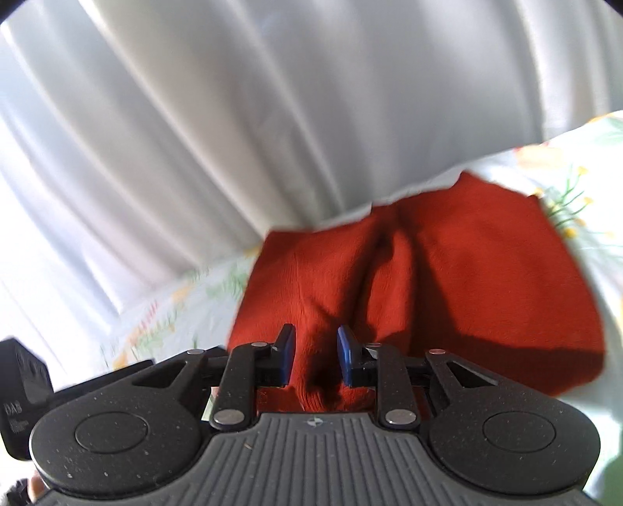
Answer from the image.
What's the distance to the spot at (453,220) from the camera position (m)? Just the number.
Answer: 0.241
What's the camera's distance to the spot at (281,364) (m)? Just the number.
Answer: 0.092
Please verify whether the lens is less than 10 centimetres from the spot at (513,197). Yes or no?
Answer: no
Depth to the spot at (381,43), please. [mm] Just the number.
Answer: 240
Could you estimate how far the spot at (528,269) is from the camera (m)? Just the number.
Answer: 0.169
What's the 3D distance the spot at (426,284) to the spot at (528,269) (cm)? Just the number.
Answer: 8.2
